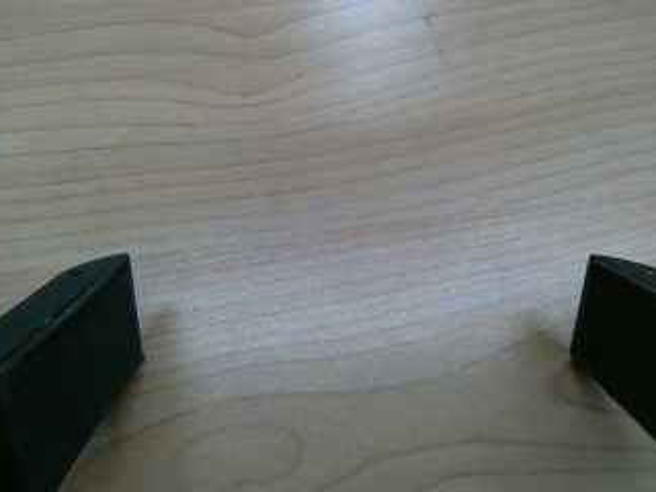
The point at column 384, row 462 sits 0.090 meters from the camera.
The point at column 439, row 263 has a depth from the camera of 0.109 meters.
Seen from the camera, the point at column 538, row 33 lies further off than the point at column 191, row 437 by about 0.054 meters.
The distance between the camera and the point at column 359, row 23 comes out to 0.145 meters.
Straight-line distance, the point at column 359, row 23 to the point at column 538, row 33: 0.058 meters.
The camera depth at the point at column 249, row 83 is 0.133 meters.
